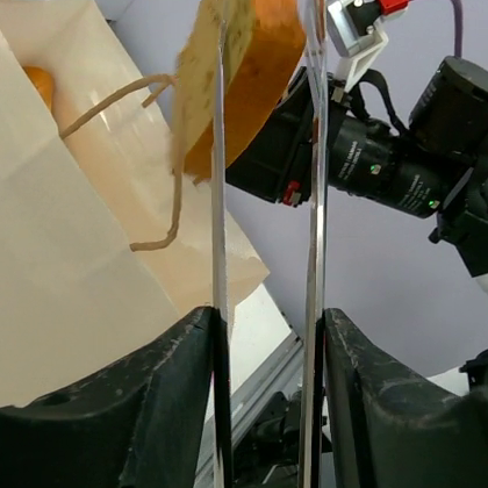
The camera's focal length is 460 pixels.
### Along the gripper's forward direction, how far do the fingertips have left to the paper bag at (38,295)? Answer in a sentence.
It's 3.9 inches.

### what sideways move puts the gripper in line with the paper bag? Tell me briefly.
Roughly 6.5 inches to the left for the paper bag.

